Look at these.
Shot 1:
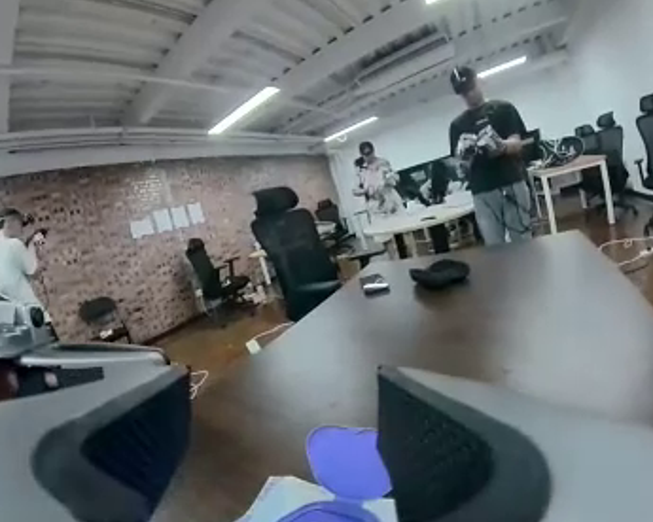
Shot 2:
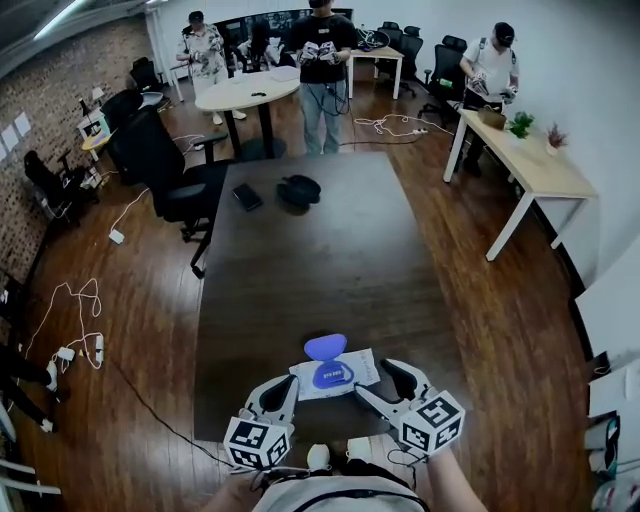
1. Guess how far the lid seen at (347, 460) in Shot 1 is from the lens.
about 33 centimetres
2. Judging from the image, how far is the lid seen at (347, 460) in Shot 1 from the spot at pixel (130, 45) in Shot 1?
about 323 centimetres
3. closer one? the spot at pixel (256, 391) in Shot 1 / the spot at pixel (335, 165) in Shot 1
the spot at pixel (256, 391) in Shot 1
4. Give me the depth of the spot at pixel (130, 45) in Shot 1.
about 181 centimetres
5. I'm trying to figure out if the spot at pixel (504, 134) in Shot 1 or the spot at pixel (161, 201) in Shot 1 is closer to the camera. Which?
the spot at pixel (504, 134) in Shot 1
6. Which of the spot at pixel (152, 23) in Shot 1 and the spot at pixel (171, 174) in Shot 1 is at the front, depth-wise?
the spot at pixel (152, 23) in Shot 1
